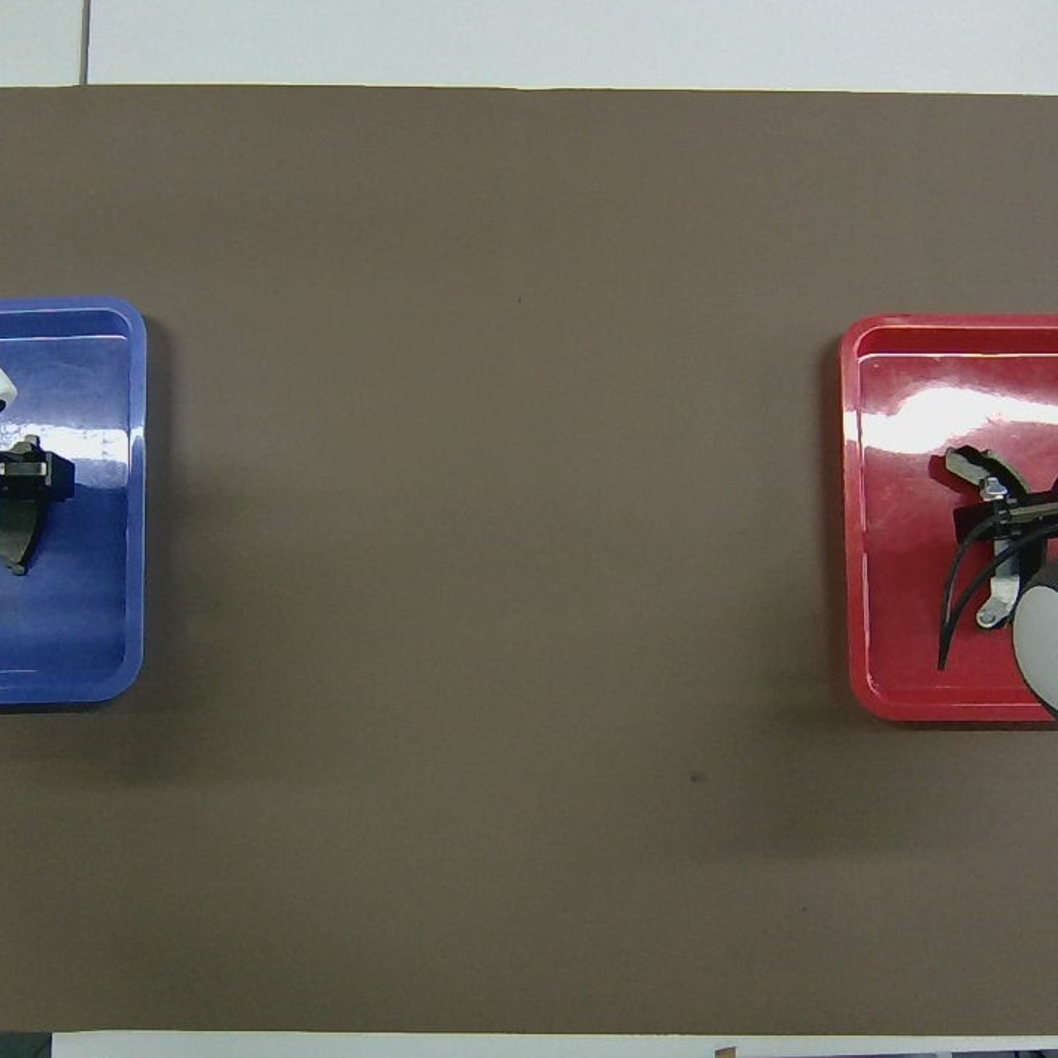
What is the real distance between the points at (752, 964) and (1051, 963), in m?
0.239
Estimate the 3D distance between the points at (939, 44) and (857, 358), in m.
0.312
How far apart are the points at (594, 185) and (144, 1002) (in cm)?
77.2
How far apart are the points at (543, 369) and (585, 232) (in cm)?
12.6
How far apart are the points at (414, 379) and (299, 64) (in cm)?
30.5
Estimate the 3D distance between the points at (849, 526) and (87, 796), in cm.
66.2
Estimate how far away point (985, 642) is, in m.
0.844
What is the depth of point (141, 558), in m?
0.830
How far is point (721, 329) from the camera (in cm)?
87.9
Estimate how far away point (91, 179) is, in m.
0.888
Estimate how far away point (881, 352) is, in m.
0.867
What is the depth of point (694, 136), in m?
0.895
